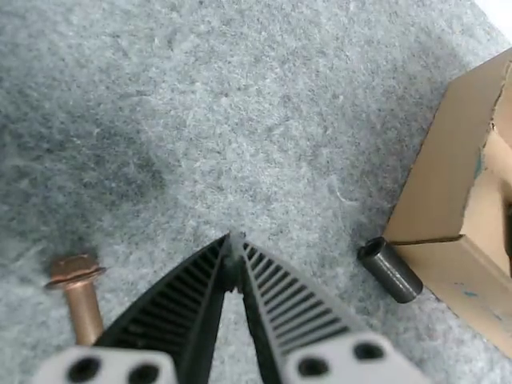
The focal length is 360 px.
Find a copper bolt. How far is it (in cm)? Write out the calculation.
Location: (81, 298)
Endpoints: (73, 330), (76, 255)
Span in the image = √((76 - 73)² + (330 - 255)²) = 75 px
True span ≈ 2.7 cm
Distance from the camera = focal length · true span / span in the image = 360 · 2.7 / 75 = 13.0 cm
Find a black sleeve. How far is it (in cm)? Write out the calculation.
Location: (390, 270)
Endpoints: (378, 281), (402, 259)
Span in the image = √((402 - 378)² + (281 - 259)²) = 33 px
True span ≈ 1.7 cm
Distance from the camera = focal length · true span / span in the image = 360 · 1.7 / 33 = 18.5 cm
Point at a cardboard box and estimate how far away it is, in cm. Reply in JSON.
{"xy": [448, 192], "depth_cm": 18.6}
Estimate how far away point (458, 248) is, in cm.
16.7
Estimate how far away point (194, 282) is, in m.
0.105
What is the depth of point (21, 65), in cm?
14.5
